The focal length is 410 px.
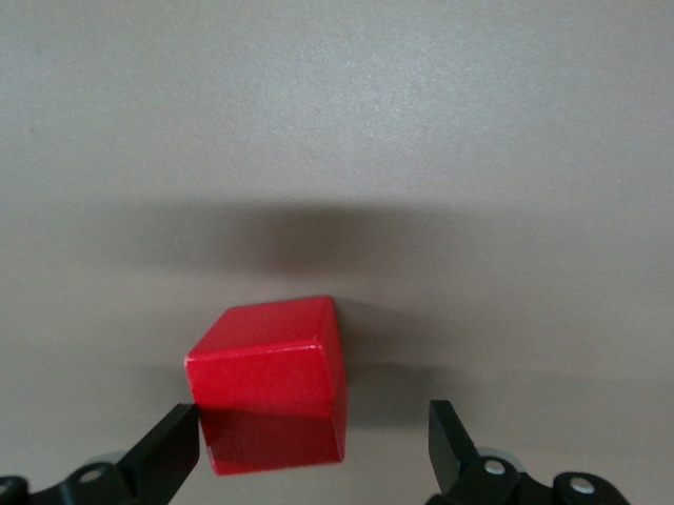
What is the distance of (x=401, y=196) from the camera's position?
0.559 ft

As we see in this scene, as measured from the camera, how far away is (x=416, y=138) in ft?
0.539

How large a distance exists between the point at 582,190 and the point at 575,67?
0.158 ft

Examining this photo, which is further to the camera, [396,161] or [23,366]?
[23,366]

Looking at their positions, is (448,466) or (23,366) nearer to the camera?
(448,466)

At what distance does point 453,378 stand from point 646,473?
0.367ft

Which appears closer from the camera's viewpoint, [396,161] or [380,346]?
[396,161]

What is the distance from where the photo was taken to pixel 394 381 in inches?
7.55

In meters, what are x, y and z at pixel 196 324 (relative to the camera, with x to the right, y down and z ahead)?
(-0.066, 0.031, 0.187)

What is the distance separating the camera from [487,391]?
0.631ft

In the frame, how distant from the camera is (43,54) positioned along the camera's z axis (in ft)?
0.524

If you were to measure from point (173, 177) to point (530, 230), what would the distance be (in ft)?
0.500

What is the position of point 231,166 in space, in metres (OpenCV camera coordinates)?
(-0.045, -0.038, 0.169)

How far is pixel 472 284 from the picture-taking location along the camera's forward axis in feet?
0.588

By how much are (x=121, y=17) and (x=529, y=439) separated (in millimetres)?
257

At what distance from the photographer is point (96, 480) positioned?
0.329 ft

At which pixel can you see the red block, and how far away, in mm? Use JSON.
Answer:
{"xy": [269, 384], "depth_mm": 143}

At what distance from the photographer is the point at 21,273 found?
0.601 feet
